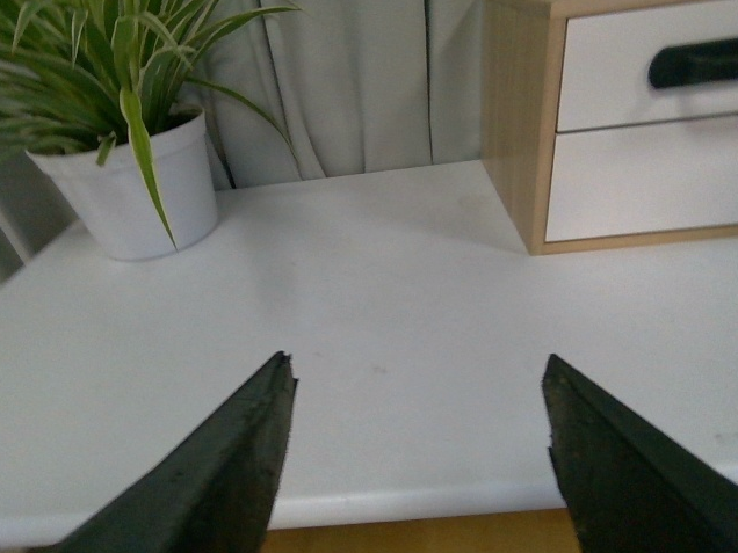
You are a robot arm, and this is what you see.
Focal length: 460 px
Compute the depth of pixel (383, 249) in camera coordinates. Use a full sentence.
Looking through the camera, pixel (383, 249) is about 48.4 cm away.
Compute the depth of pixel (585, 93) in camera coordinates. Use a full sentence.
Looking through the camera, pixel (585, 93) is about 34.4 cm away.
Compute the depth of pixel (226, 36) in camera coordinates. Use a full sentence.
Looking through the camera, pixel (226, 36) is about 53.0 cm away.
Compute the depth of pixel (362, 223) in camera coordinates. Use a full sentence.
Looking through the camera, pixel (362, 223) is about 54.0 cm away.
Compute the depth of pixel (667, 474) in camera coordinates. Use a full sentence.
Looking through the camera, pixel (667, 474) is about 6.5 cm away.
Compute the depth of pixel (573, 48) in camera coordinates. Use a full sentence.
Looking through the camera, pixel (573, 48) is about 32.7 cm away.
